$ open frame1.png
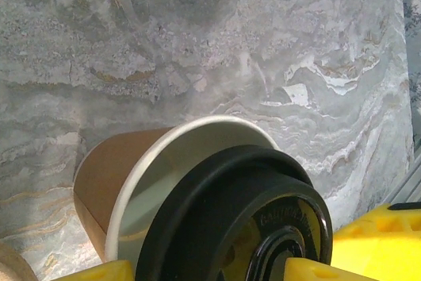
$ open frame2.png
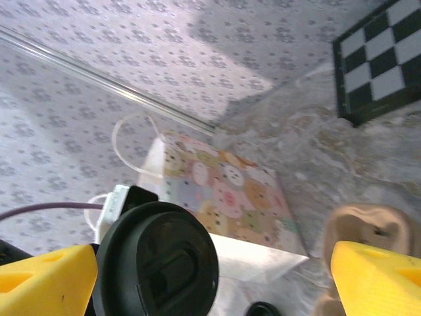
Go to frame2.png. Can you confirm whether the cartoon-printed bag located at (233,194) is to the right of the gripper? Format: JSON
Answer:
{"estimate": true}
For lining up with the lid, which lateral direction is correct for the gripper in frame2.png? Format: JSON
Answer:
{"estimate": "left"}
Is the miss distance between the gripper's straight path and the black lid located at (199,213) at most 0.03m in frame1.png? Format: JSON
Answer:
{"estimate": true}
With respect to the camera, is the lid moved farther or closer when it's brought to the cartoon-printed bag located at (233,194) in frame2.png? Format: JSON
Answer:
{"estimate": "farther"}
